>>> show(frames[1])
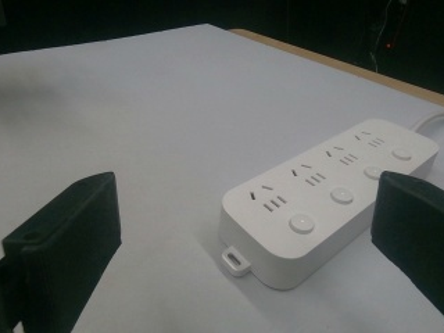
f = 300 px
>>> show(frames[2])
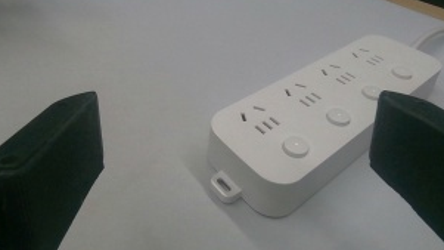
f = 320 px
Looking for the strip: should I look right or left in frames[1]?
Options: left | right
right
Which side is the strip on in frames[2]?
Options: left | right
right
